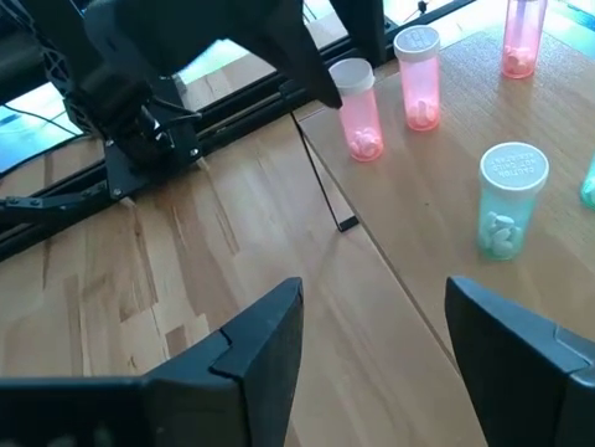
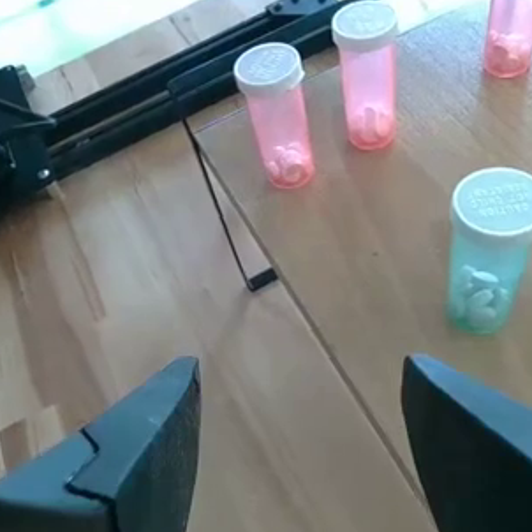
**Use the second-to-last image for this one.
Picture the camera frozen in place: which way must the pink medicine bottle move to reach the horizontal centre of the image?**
left

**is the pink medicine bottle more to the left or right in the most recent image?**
right

